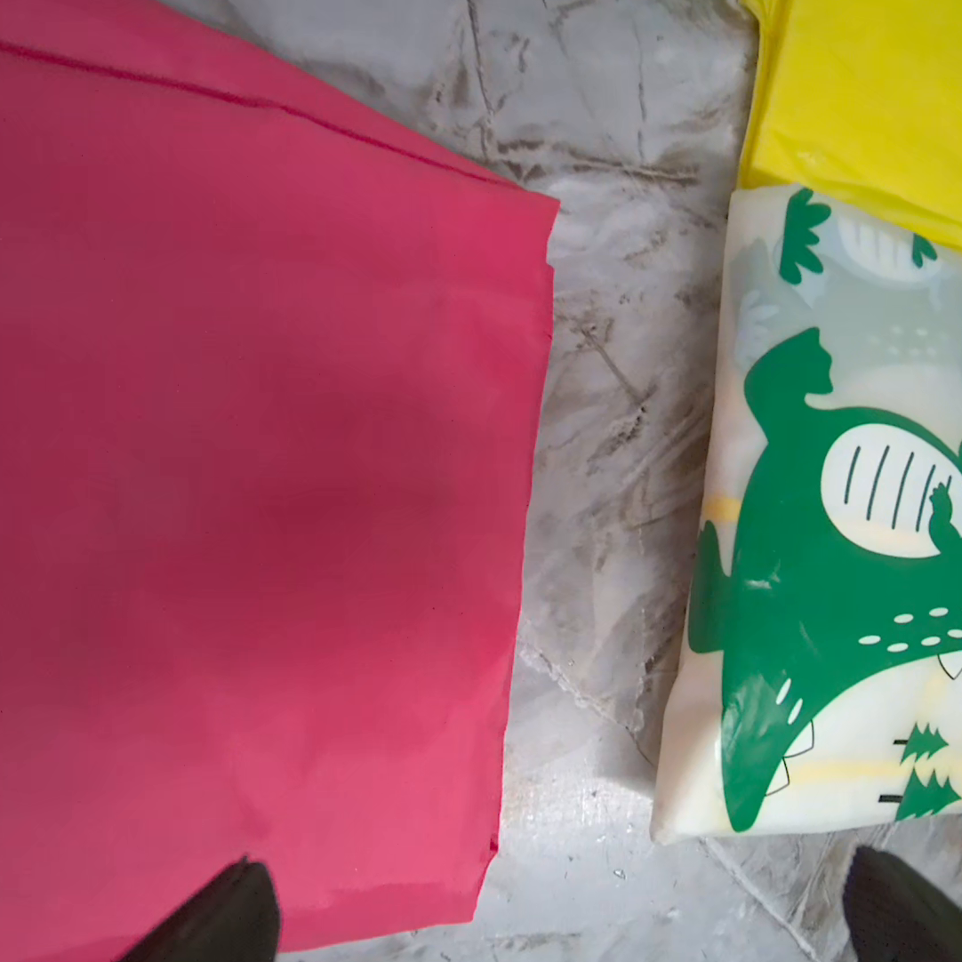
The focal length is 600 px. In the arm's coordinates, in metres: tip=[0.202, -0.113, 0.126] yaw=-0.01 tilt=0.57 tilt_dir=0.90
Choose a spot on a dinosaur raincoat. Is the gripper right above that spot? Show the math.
Dinosaur raincoat: pixel (902, 549)
Going straight down, the gripper lands at: (458, 721)
Error right in the image: about 0.154 m
Error up in the image: about 0.045 m
Image right, in the arm's axes = (cos(yaw), sin(yaw)) = (cos(-0.01), sin(-0.01)) = (1.000, -0.010)
Image up, in the arm's axes = (-sin(yaw), cos(yaw)) = (0.010, 1.000)
Move = error right * image right + error up * image up = 0.154 * (1.000, -0.010) + 0.045 * (0.010, 1.000) = (0.154, 0.043) m
New position = tip + move = (0.202, -0.113) + (0.154, 0.043) = (0.356, -0.070) m
Length of the move = sqrt(0.154^2 + 0.043^2) = 0.160 m
Lined up (within 0.02 m)? 0.160 >= 0.02, so no
